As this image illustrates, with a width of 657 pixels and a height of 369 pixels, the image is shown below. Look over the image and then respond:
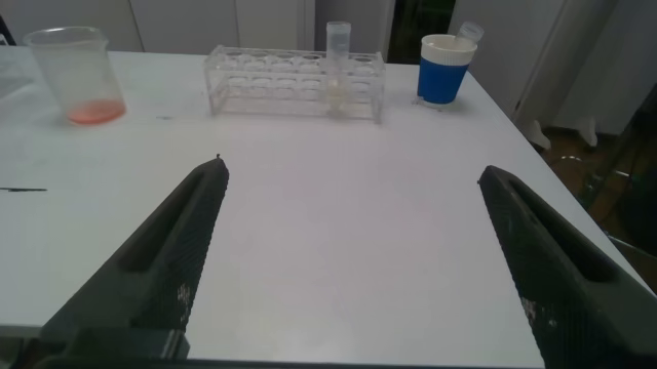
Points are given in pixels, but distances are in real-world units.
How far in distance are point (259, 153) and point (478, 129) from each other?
0.992ft

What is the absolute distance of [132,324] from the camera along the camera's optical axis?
6.7 cm

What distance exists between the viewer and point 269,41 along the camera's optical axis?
1.17m

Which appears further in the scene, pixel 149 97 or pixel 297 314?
pixel 149 97

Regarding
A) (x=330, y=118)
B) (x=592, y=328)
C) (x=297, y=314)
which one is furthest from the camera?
(x=330, y=118)

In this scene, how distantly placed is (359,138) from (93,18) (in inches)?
53.10

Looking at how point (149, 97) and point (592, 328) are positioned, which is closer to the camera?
point (592, 328)

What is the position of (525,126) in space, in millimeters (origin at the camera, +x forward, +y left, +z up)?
(1668, -1004, 310)

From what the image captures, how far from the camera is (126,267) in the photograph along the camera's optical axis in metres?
0.08

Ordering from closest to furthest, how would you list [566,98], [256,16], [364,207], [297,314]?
[297,314]
[364,207]
[256,16]
[566,98]

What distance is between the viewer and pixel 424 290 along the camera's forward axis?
0.849ft

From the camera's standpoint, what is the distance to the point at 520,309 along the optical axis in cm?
25.0

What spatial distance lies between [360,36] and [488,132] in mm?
887

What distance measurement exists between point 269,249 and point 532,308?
0.23 m

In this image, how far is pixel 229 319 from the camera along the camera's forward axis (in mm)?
236

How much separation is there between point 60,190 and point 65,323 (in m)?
0.35

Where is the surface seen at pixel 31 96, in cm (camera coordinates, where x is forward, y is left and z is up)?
(49.3, 44.1, 13.7)

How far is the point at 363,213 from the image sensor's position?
0.32 m

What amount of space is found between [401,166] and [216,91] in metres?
0.27

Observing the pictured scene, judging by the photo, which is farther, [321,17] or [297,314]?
[321,17]

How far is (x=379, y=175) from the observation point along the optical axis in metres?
0.37

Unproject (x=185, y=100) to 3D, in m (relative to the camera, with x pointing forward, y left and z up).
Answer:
(0.499, 0.212, 0.131)

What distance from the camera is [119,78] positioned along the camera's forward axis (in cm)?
55.7
